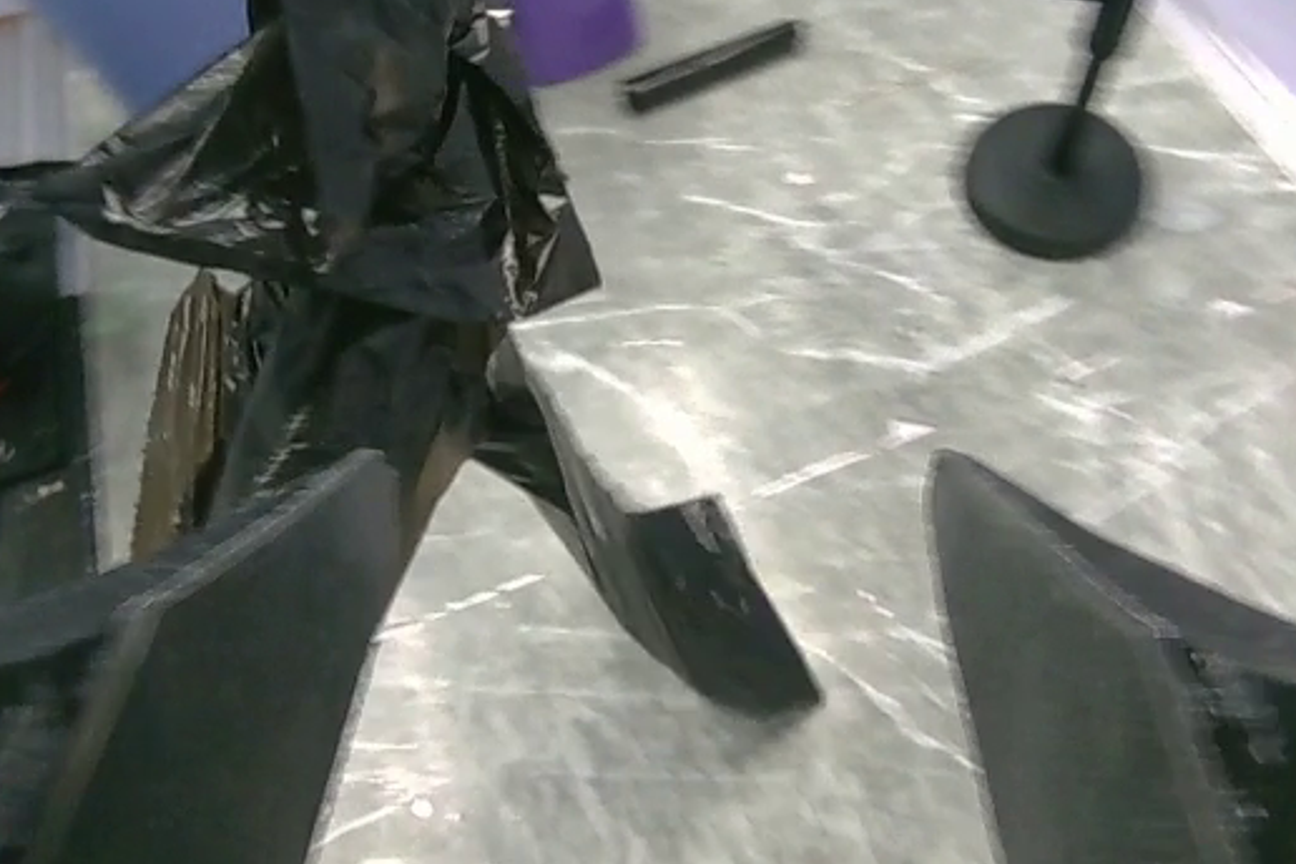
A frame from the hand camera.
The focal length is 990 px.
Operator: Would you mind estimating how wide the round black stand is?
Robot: 10.2 cm.
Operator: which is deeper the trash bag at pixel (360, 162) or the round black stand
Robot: The round black stand.
